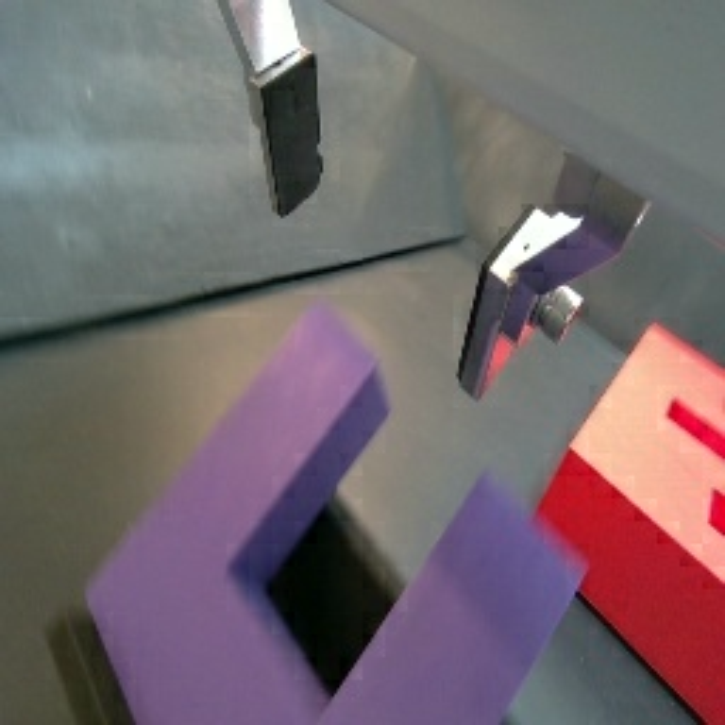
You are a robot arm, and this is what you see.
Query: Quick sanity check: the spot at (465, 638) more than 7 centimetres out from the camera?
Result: Yes.
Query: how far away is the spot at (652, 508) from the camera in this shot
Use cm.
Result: Maybe 20.4 centimetres.
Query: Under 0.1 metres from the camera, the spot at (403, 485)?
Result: No.
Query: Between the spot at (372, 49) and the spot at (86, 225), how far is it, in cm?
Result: That's roughly 34.1 centimetres.
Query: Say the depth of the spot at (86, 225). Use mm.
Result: It's about 251 millimetres away.
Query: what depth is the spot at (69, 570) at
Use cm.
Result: About 16.4 centimetres.
